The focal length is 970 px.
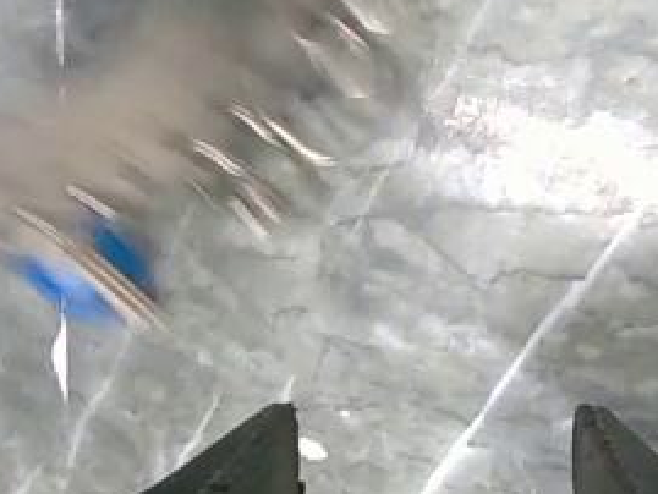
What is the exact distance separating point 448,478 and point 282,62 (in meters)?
0.09

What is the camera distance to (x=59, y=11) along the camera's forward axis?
0.23m

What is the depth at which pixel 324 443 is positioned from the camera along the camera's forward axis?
0.21 meters

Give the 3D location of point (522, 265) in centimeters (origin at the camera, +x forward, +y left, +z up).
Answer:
(16.2, -3.3, -0.3)

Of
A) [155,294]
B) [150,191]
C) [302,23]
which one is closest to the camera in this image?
[302,23]

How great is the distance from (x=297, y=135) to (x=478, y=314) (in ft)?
0.16

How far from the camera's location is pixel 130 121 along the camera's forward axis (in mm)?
197

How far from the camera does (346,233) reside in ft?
0.61

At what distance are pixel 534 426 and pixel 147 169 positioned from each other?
0.09m

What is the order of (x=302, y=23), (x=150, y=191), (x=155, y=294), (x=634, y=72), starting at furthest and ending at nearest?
(x=155, y=294) → (x=150, y=191) → (x=302, y=23) → (x=634, y=72)

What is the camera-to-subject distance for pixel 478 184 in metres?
0.16

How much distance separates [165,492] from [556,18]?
9.1 cm

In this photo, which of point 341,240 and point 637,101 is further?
point 341,240

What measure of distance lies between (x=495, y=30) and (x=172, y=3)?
0.249 feet

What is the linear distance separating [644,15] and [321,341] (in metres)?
0.09

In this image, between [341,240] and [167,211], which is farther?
[167,211]

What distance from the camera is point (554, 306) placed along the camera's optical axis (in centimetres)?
16.0

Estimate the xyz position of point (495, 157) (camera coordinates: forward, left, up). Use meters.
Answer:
(0.161, -0.028, 0.015)

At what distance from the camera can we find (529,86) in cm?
15.3

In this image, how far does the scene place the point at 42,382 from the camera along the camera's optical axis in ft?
0.90

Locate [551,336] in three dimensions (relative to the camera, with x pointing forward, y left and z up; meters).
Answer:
(0.162, -0.038, -0.015)

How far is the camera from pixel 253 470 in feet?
0.38

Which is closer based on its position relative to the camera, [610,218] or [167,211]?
[610,218]
